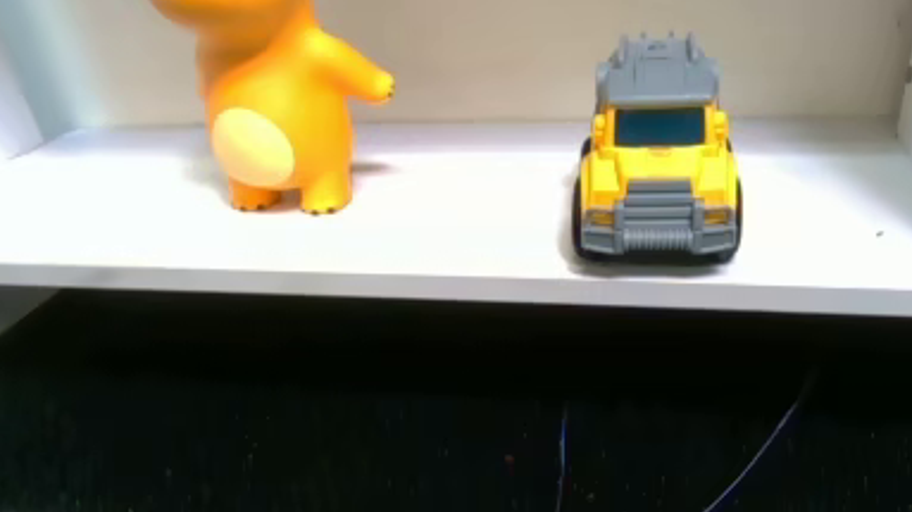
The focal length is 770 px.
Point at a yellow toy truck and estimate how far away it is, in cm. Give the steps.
Pixel: (658, 213)
Edge pixels: (583, 146), (731, 149)
Span in pixels = √((731 − 583)² + (149 − 146)²) = 148 px
Real span ≈ 5.3 cm
Distance from the camera = focal length × real span ÷ span in pixels = 770 × 5.3 ÷ 148 = 27.6 cm
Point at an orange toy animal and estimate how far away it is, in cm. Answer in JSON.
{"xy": [282, 75], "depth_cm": 32.6}
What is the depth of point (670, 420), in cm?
36.5
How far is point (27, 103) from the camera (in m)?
0.486
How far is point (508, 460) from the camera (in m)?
0.348
